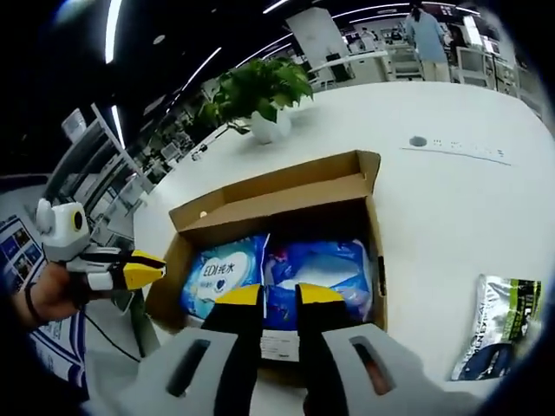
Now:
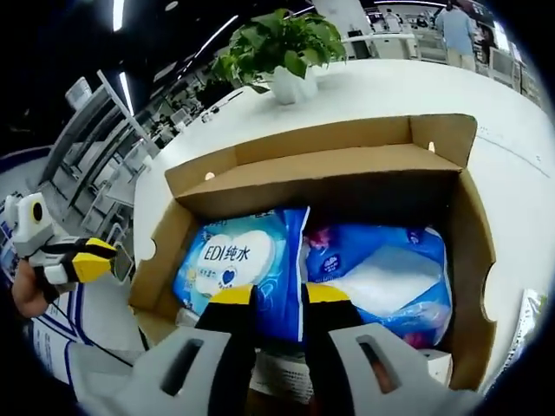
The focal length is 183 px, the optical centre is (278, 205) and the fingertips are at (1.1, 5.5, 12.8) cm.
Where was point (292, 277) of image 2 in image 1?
[259, 281]
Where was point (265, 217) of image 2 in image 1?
[243, 242]
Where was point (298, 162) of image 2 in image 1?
[267, 200]
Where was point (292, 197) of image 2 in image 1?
[260, 227]
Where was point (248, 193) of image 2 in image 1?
[232, 226]
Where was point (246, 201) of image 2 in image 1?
[230, 232]
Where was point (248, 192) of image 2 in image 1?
[232, 226]
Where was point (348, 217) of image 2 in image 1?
[298, 238]
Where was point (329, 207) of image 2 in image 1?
[286, 232]
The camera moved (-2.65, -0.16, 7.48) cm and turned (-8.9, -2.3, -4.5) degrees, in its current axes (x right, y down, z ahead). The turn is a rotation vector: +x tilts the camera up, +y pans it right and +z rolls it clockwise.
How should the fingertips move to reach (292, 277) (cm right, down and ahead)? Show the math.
In image 1: (259, 281)
Lens distortion: too large to triangulate
Estimated depth ≈ 11.8 cm
Right of the camera ≈ 1.0 cm
Down from the camera ≈ 5.0 cm
From the fingertips = (right, down, depth) - fingertips = (1.0, 5.0, 11.8) - (1.1, 5.5, 12.8) = (-0.1, -0.5, -1.0) cm
Is that point where the fingertips would close? yes
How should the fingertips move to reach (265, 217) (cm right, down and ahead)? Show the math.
In image 1: (243, 242)
Lens distortion: small
Corrected for the turn = (243, 242) rotated by (8.9, 2.3, 4.5) degrees = (249, 210)
Disparity in x = 249 - 265 = -16 px
Pixels from centre = 249 - 278 = -29 px
Depth = (focal length * move right - pixels from centre * move ahead) / disparity = (183 * (-2.65) - (-29) * 7.48) / (-16) = (-484.95 - (-216.92)) / (-16) = -268.03 / (-16) = 16.8 cm
Right of the camera = (x - centre x) * depth / focal length = (265 - 278) * 16.8 / 183 = -1.2 cm
Down from the camera = (y - centre y) * depth / focal length = (217 - 205) * 16.8 / 183 = 1.1 cm
From the fingertips = (right, down, depth) - fingertips = (-1.2, 1.1, 16.8) - (1.1, 5.5, 12.8) = (-2.3, -4.4, 4.0) cm
Is that point where the fingertips would close? no
